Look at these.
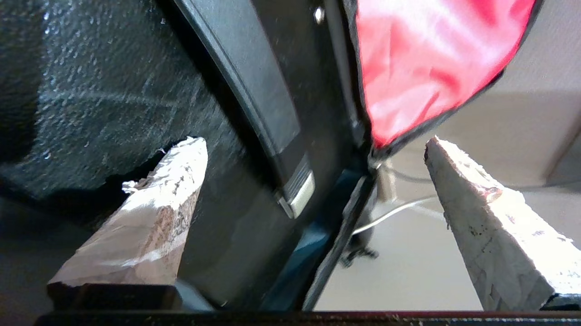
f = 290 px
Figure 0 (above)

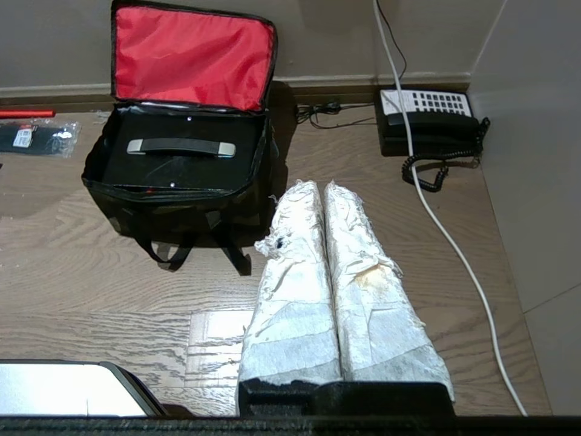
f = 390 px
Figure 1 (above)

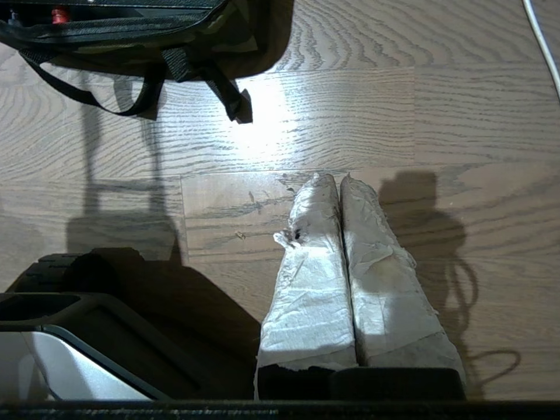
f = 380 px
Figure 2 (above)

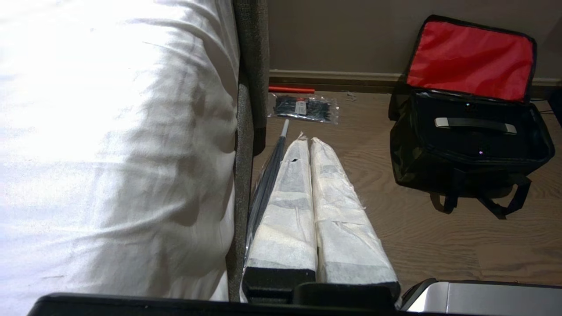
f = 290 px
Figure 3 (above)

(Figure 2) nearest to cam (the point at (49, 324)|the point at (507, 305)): point at (49, 324)
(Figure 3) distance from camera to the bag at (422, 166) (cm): 71
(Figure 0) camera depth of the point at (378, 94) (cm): 24
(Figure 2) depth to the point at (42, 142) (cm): 56
